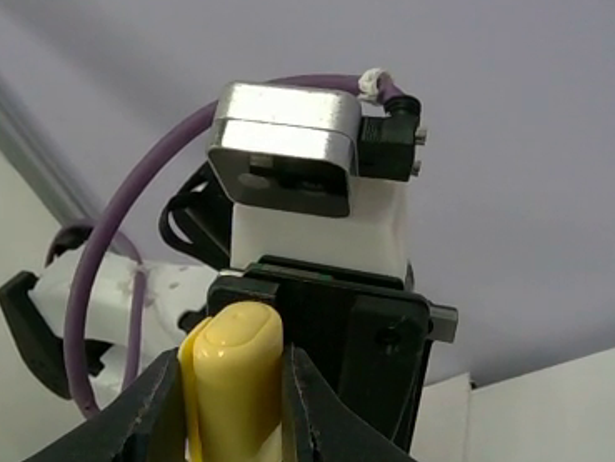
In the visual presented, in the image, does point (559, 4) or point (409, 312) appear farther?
point (559, 4)

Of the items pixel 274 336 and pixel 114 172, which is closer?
pixel 274 336

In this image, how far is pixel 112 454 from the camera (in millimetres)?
83

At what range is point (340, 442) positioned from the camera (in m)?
0.088

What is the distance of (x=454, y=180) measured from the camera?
2.147ft

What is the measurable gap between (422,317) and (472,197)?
47.6 centimetres

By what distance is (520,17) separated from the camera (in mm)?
572

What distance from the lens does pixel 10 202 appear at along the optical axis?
0.860 metres

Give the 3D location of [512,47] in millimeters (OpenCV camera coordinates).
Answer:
(173, -155, 584)

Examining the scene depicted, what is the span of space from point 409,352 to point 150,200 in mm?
590

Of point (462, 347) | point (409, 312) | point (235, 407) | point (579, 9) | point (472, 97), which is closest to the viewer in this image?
point (235, 407)

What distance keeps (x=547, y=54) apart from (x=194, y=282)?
0.370m

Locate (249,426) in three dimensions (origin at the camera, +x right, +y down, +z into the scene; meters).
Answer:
(-0.012, 0.039, 0.129)

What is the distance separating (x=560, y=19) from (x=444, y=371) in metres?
0.394

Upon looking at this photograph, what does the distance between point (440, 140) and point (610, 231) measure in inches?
7.04

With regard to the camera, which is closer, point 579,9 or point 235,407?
point 235,407

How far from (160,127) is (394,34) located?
0.275m

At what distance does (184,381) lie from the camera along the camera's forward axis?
133mm

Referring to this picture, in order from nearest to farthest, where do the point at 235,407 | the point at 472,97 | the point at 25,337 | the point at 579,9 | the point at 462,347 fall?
the point at 235,407
the point at 25,337
the point at 579,9
the point at 472,97
the point at 462,347

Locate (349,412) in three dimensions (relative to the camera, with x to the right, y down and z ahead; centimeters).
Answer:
(0.6, 2.8, 10.1)

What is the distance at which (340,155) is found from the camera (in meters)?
0.200

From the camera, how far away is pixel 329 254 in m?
0.234

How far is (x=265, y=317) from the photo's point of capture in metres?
0.136
